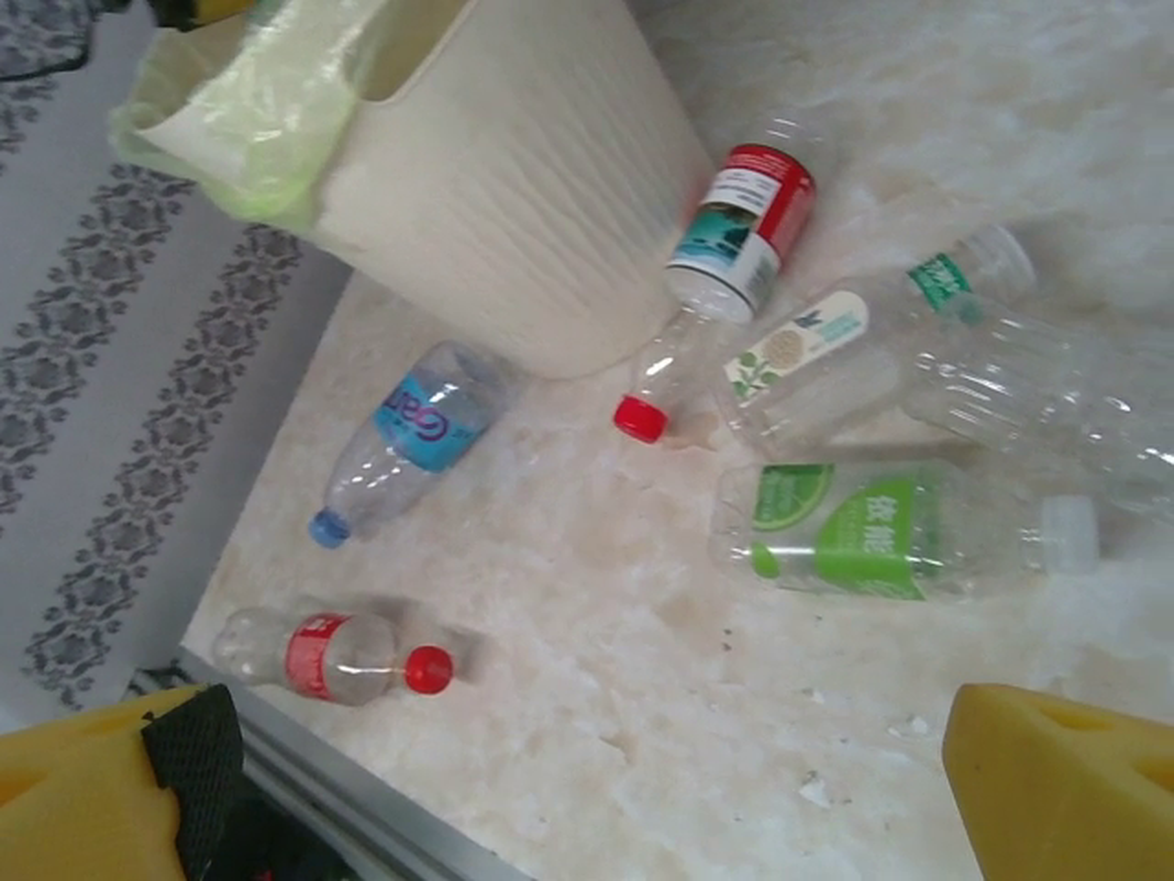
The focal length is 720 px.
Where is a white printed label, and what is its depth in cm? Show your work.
Location: (833, 322)
Edge pixels: (730, 382), (865, 303)
Apparent size = sqrt((865 - 730)^2 + (382 - 303)^2) = 156 px
Physical size ≈ 7.7 cm
Depth = focal length * physical size / apparent size = 720 * 7.7 / 156 = 35.5 cm
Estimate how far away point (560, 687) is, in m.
0.441
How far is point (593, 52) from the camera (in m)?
0.377
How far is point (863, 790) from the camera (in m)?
0.324
